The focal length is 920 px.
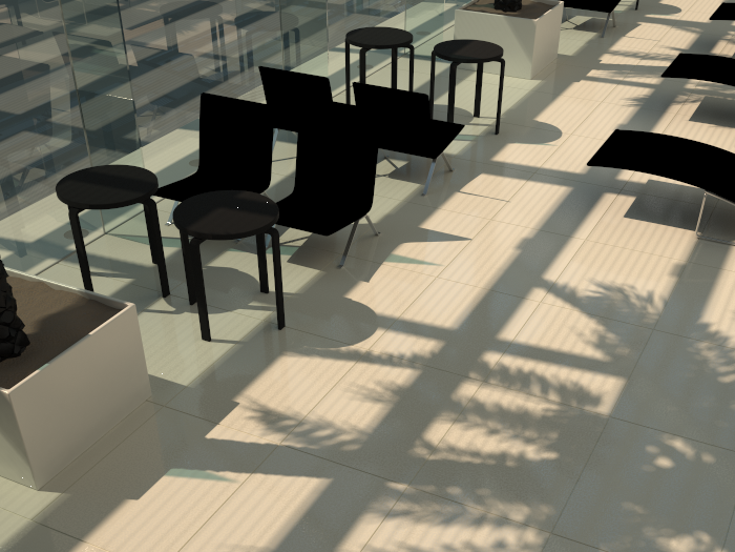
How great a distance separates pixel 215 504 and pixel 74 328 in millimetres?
1276

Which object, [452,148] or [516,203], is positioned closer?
[516,203]

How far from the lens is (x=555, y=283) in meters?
6.93

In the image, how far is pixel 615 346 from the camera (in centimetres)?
616

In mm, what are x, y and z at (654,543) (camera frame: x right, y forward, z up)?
(1474, 4502, -1350)

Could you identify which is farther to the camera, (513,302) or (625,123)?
(625,123)

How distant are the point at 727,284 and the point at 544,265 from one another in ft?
4.48

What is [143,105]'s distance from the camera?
779cm

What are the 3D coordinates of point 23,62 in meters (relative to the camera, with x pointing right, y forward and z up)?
(-2.32, 6.61, 1.40)

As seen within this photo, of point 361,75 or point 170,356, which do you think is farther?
point 361,75

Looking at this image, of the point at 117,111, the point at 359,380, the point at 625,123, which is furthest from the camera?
the point at 625,123

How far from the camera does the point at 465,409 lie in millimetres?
5523

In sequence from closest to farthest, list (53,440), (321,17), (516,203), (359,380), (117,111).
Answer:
1. (53,440)
2. (359,380)
3. (117,111)
4. (516,203)
5. (321,17)

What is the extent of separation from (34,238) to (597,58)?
7.73 meters

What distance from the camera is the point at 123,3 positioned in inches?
291

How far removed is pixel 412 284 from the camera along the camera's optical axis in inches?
272

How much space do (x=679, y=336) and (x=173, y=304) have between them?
3550 millimetres

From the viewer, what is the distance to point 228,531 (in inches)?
180

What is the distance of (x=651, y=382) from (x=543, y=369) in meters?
0.69

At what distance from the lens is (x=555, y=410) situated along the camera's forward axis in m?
5.51

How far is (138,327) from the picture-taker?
5403 mm

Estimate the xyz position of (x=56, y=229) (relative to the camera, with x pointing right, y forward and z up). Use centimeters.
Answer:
(-234, 713, 33)

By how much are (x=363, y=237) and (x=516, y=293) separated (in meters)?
1.45
